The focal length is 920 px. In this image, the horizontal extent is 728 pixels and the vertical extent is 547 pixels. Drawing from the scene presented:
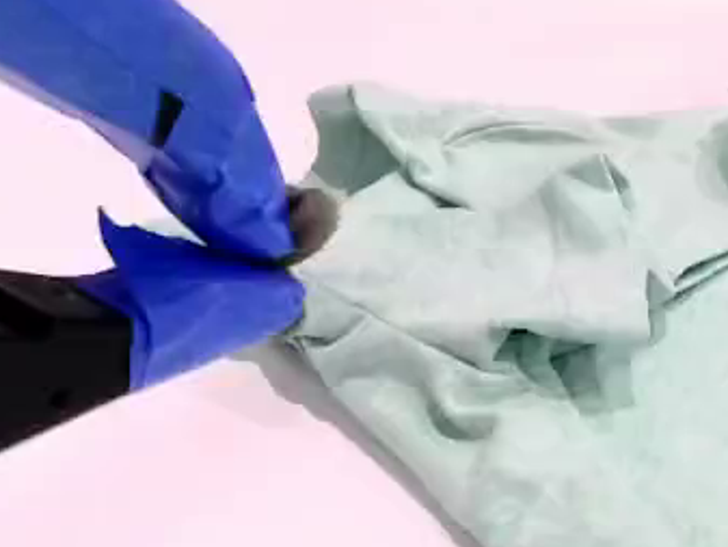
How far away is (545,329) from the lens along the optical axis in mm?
182

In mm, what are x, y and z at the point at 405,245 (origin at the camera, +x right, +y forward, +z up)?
(11, 246, 8)

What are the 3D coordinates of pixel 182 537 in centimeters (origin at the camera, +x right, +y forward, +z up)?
(-3.6, 18.3, -5.7)

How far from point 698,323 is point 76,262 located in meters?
0.21

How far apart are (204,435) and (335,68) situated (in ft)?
1.37

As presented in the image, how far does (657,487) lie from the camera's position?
0.541ft

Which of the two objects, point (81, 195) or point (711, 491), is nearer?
point (711, 491)

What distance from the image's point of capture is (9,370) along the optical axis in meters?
0.08

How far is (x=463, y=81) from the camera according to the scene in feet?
1.64

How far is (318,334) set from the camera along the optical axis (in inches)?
8.33

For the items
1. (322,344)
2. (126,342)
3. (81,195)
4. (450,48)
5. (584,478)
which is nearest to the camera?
(126,342)

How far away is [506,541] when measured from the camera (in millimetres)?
152

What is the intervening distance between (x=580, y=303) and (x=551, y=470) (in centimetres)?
4.6

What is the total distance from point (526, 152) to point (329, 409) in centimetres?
12.6

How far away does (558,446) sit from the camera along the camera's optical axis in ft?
0.55

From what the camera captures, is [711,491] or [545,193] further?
[545,193]

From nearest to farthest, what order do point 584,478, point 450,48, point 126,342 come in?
1. point 126,342
2. point 584,478
3. point 450,48

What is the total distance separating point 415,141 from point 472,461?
0.16 meters

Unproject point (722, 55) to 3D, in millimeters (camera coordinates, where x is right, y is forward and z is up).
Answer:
(171, 448, 114)

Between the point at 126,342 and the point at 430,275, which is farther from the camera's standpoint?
the point at 430,275

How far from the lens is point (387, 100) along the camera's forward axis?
32.4 centimetres

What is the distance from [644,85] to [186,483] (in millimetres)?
320

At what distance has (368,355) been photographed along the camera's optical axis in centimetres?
19.7
